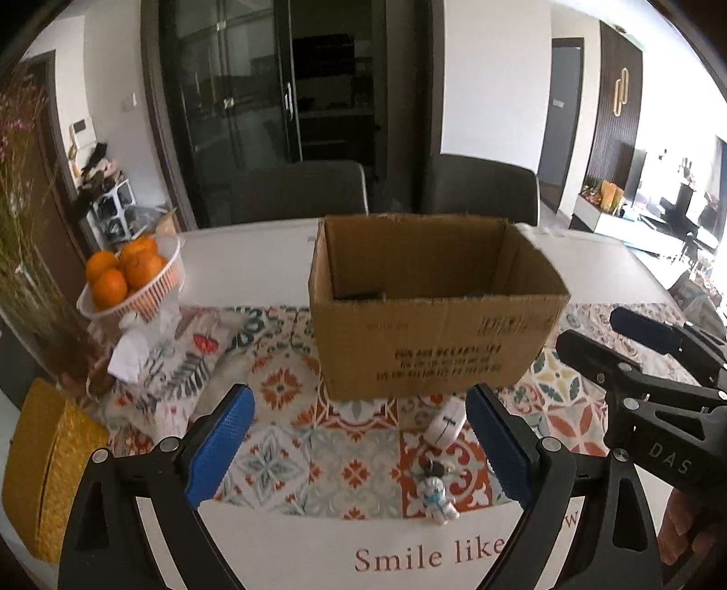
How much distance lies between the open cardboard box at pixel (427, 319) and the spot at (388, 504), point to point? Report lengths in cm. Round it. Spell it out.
eighteen centimetres
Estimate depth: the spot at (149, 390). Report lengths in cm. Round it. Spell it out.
twenty-three centimetres
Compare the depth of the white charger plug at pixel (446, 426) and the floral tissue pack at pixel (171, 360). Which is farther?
the floral tissue pack
